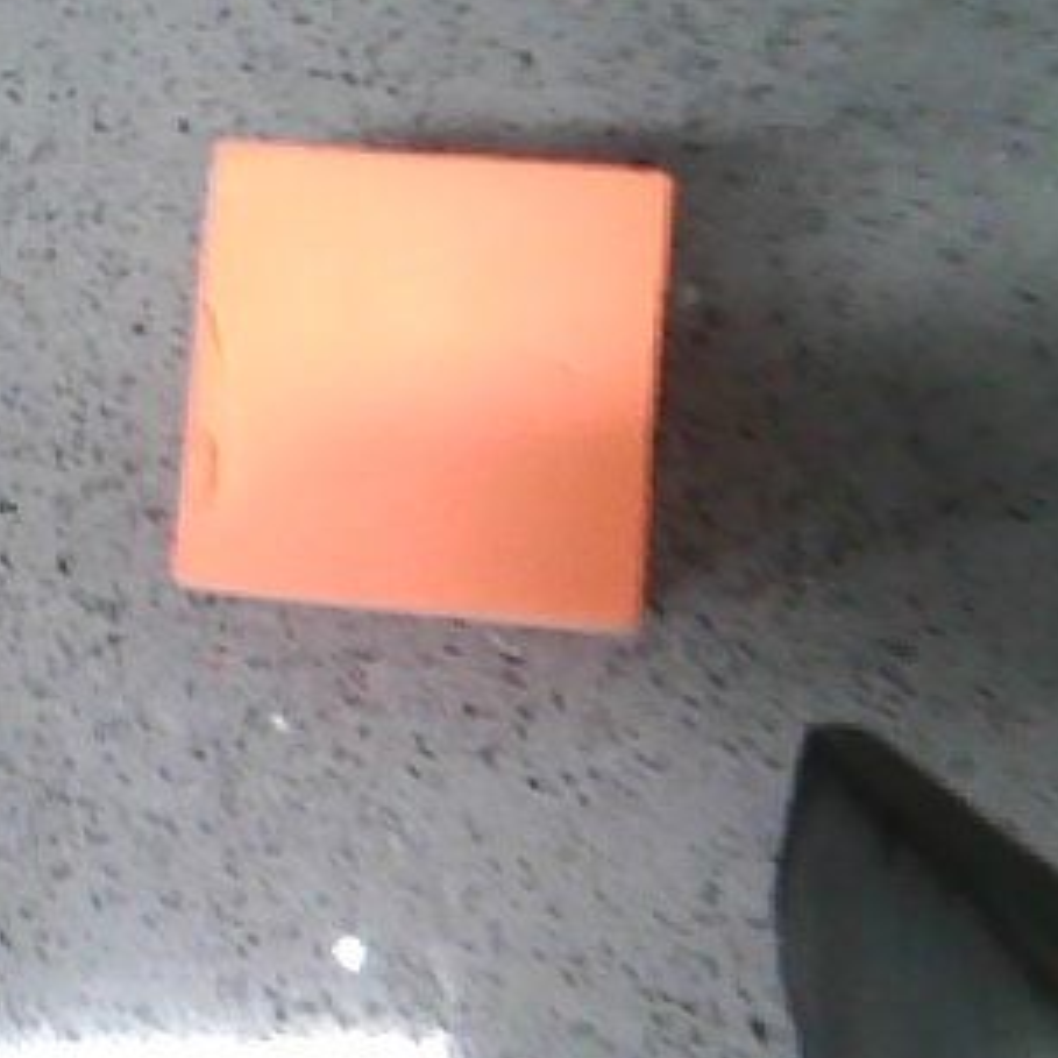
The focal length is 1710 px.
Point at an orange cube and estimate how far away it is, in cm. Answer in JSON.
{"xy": [424, 382], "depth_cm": 22.5}
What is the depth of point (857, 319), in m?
0.279
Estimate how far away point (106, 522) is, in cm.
28.8
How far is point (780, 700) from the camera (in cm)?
27.2
